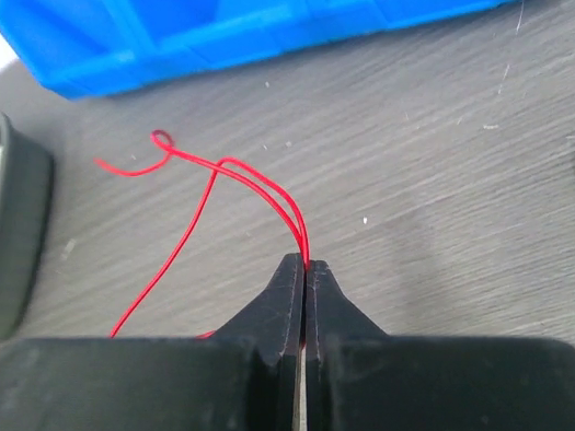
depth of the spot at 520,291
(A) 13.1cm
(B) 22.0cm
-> B
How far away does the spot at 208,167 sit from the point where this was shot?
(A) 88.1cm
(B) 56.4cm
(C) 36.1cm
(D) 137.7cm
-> C
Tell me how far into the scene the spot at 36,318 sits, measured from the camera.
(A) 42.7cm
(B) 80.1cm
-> A
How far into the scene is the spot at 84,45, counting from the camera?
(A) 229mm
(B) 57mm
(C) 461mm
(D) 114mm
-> C
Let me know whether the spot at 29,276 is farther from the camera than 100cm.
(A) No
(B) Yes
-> A
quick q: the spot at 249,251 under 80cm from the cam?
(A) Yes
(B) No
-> A
